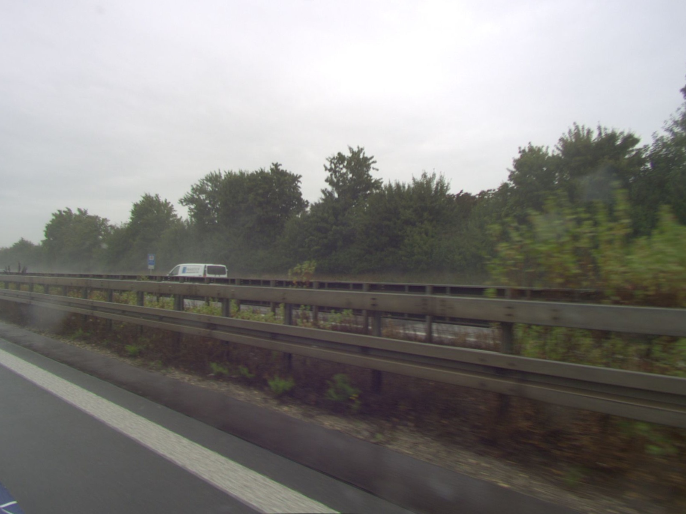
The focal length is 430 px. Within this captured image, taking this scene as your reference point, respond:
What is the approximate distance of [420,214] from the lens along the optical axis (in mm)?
32586

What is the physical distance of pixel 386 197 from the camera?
3402 cm

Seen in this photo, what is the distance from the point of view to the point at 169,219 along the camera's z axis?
2418 inches

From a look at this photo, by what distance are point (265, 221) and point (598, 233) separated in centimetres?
2828

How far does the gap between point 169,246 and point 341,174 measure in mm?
25536

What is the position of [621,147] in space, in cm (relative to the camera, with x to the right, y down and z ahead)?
(1607, -619, 2601)

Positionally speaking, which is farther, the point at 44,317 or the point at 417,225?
the point at 417,225

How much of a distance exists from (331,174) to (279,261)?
9.28m

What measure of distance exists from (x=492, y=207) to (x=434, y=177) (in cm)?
590

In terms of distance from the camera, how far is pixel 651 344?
128 inches

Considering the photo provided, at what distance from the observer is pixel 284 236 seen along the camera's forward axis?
1567 inches

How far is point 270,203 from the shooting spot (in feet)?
140

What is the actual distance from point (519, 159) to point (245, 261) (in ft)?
86.7

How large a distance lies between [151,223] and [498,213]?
45.3m

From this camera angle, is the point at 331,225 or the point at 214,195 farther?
the point at 214,195

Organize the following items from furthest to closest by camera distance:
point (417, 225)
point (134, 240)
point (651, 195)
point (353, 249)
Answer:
point (134, 240), point (353, 249), point (417, 225), point (651, 195)

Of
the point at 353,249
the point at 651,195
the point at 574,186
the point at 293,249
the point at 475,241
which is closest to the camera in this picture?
the point at 651,195

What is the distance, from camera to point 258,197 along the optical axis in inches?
1726

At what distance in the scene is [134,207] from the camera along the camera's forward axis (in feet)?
192

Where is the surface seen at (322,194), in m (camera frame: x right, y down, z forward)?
(-1.86, -5.50, 38.42)

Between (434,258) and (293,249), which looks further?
(293,249)

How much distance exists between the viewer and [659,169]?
968 inches

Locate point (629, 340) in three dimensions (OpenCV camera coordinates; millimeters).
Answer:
(2058, 587, 3246)
